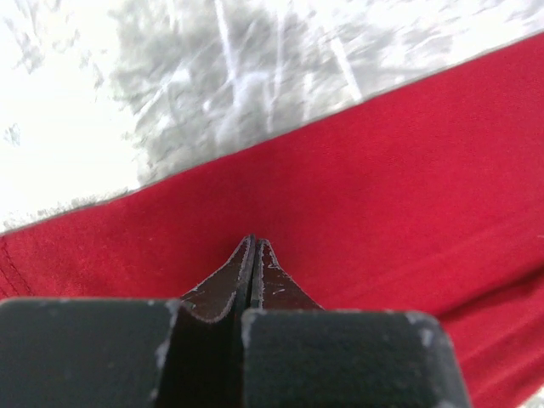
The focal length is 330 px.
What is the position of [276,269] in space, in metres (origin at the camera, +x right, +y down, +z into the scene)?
(0.002, 0.020, 0.104)

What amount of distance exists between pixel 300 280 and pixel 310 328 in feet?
0.446

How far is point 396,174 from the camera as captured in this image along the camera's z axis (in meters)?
0.171

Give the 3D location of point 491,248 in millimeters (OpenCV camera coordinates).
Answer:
(136, 26, 202)

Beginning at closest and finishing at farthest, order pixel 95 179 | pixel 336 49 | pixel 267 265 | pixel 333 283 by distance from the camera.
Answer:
1. pixel 267 265
2. pixel 95 179
3. pixel 336 49
4. pixel 333 283

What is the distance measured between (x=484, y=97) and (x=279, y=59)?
119 millimetres

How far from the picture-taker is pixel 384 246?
17.6 centimetres

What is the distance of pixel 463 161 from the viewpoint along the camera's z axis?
0.183 meters

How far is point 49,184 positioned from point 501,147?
0.228 meters

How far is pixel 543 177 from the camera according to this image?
0.670 feet

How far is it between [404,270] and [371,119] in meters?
0.085

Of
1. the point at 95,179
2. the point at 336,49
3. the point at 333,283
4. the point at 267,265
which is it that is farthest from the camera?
the point at 333,283

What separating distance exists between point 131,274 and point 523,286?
236 millimetres

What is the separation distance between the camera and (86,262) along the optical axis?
130 mm

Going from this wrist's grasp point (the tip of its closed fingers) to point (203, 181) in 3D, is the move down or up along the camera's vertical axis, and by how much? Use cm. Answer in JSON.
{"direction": "up", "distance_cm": 2.8}

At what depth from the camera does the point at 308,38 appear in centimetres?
14.4

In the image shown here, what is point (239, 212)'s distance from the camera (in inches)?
5.84

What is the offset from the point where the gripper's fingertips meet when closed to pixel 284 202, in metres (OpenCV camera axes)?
(0.012, -0.019, 0.005)

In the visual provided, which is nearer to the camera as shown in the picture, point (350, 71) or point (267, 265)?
point (267, 265)

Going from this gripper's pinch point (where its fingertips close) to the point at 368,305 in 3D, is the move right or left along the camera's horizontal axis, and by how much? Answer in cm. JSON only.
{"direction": "right", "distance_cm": 5.9}

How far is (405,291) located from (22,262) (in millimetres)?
183

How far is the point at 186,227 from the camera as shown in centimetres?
14.1

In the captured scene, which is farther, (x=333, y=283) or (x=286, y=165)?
(x=333, y=283)

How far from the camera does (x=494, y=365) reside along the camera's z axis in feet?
0.723

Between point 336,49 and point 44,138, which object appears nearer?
point 44,138

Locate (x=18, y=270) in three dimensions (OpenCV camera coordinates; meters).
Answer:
(-0.094, 0.024, 0.123)

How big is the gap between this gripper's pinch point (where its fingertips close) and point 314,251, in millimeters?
31
